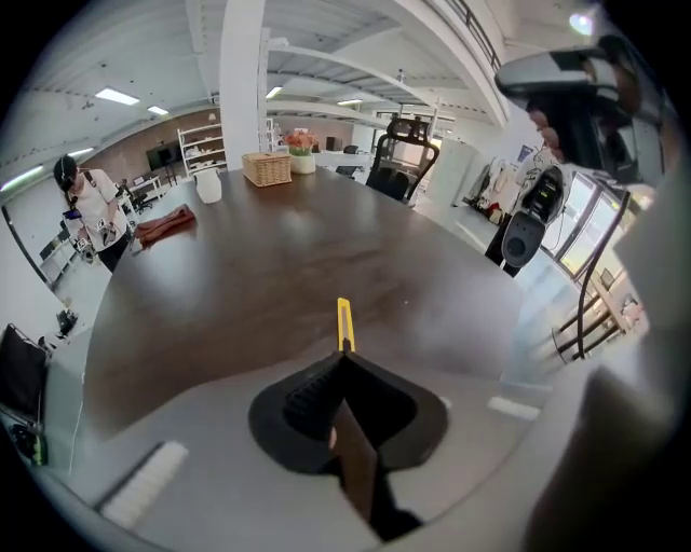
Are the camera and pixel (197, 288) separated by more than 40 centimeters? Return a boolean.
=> False
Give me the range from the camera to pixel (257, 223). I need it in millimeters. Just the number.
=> 315
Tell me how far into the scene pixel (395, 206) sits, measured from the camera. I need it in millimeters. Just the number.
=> 467
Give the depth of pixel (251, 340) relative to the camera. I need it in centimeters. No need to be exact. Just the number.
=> 15
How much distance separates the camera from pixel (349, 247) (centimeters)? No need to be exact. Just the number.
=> 29
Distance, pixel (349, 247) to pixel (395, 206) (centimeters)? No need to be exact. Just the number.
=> 29
